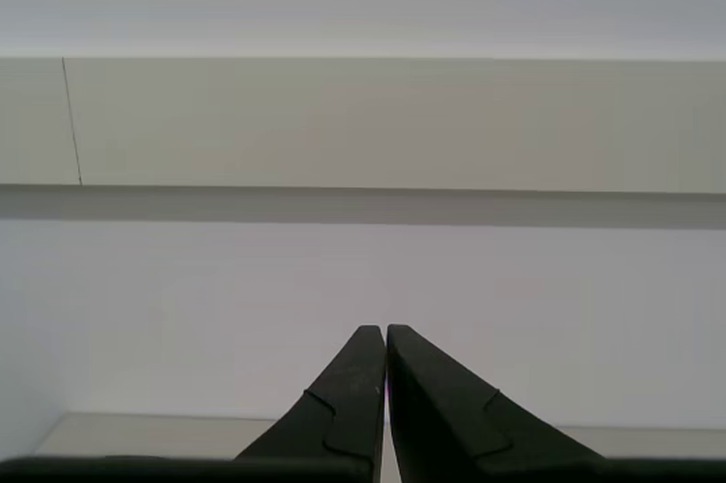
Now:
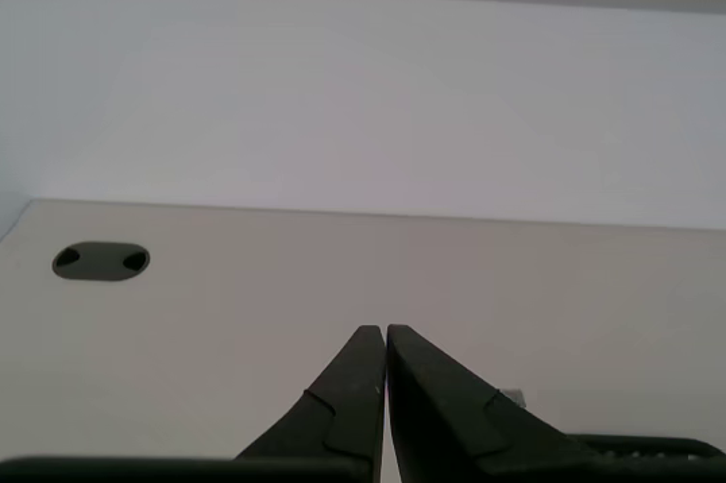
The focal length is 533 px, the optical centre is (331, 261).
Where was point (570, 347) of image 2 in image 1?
out of view
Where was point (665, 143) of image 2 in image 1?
[675, 337]
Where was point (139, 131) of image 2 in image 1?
[176, 344]
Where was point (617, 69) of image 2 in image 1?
[611, 272]
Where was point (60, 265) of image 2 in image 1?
hidden
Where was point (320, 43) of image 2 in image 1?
[341, 263]
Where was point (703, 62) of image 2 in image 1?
[689, 263]
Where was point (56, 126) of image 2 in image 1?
[101, 341]
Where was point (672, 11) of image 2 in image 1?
[648, 223]
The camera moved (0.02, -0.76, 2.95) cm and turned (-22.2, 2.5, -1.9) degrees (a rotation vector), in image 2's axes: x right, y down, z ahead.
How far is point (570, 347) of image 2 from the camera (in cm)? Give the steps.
In image 1: out of view, so can't triangulate
Depth by eye ~ 50.1 cm
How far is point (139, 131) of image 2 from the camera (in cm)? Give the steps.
In image 1: (176, 344)
Lens distortion: small
With the camera's turn undone = (176, 344) rotated by (22.2, -2.5, 1.9) degrees = (148, 128)
Disparity in x = 148 - 139 = 9 px, too small to triangulate
Depth by eye ~ 55.4 cm
